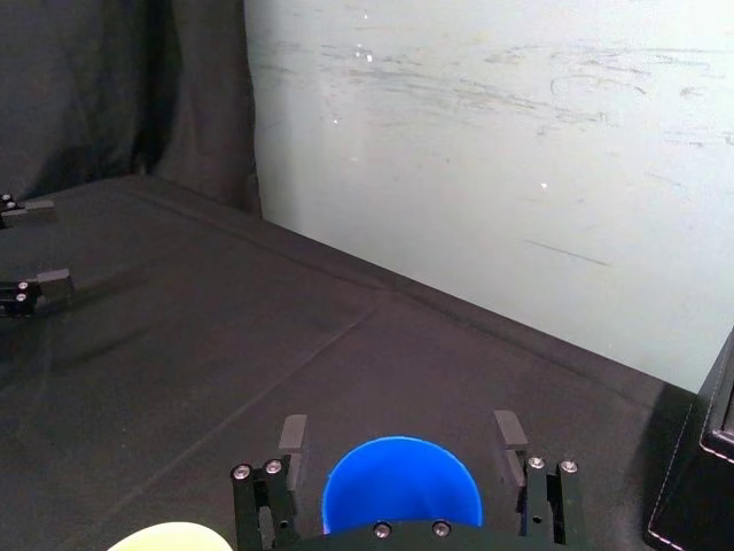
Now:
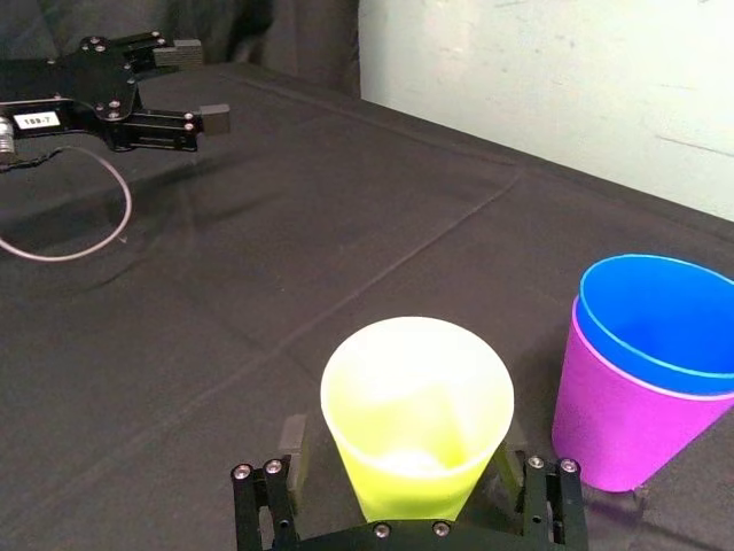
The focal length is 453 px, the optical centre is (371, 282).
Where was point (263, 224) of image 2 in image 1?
[122, 366]
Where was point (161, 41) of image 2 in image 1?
[10, 205]
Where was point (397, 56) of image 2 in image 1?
[303, 163]
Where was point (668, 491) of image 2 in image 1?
out of view
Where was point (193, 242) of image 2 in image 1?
[43, 392]
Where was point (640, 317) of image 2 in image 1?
[411, 490]
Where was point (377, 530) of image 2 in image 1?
on the gripper
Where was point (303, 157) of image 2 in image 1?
[181, 285]
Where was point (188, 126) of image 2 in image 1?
[20, 297]
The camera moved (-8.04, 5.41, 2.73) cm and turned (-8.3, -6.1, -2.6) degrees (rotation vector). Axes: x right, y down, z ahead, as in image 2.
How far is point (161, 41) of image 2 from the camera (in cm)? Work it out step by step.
Same point in image 1: (10, 205)
Lens distortion: small
Without the rotation = (10, 205) rotated by (8.3, 6.1, 2.6) degrees = (77, 129)
Shift in y = 129 - 41 = 88 px
Pixels from centre = 129 - 282 = -153 px
Depth = (focal length * move down - pixels from centre * move ahead) / shift = (453 * 5.41 - (-153) * 2.73) / 88 = (2450.73 - (-417.69)) / 88 = 2868.42 / 88 = 32.6 cm
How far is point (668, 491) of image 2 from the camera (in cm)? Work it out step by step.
Same point in image 1: out of view, so can't triangulate
Depth by eye: about 20.2 cm
